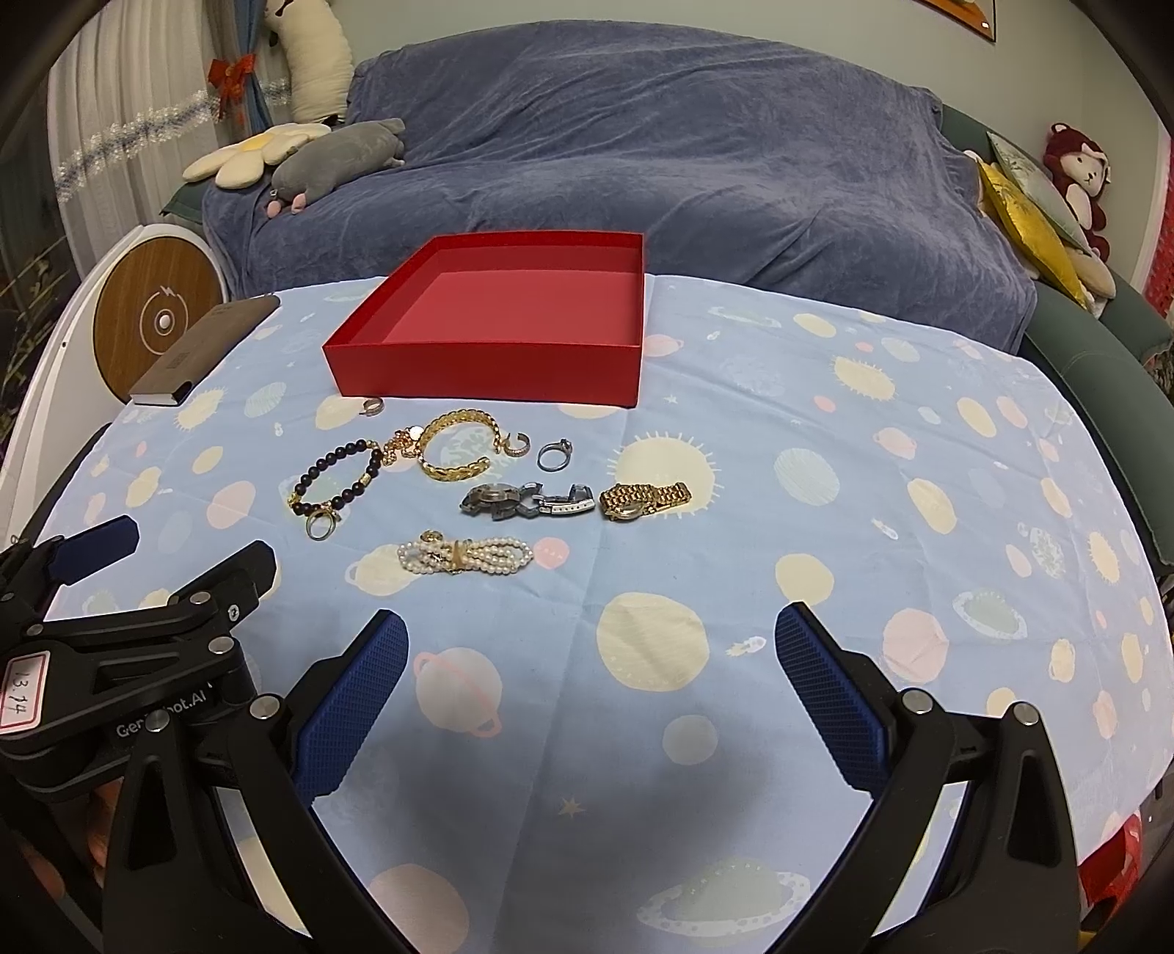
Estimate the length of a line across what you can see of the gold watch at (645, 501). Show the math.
Physical size ≈ 5.2 cm
Endpoints: (599, 503), (689, 501)
Size in the image = √((689 - 599)² + (503 - 501)²) = 90 px
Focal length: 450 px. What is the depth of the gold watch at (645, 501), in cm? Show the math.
Distance from the camera = focal length × physical size / size in the image = 450 × 5.2 / 90 = 26.0 cm
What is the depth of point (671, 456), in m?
0.28
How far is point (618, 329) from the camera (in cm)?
38.0
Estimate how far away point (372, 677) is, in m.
0.09
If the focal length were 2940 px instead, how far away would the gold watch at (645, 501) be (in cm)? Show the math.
Distance from the camera = focal length × physical size / size in the image = 2940 × 5.2 / 90 = 169.9 cm
